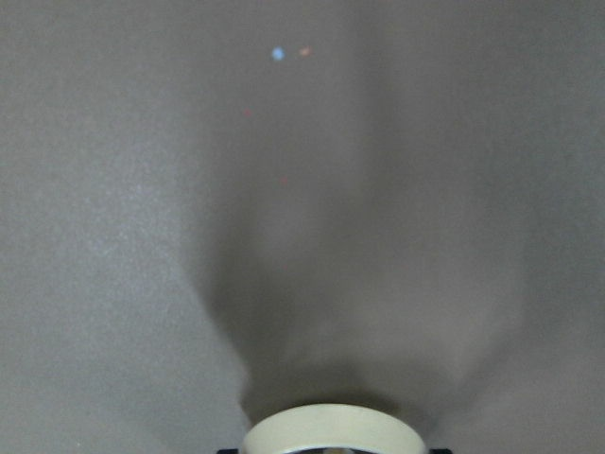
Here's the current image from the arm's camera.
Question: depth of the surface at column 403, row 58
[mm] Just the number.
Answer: 97

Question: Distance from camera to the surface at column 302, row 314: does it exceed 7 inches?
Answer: No.

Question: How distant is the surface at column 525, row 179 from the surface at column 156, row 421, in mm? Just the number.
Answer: 145

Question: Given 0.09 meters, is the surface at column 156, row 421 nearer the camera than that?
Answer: No.

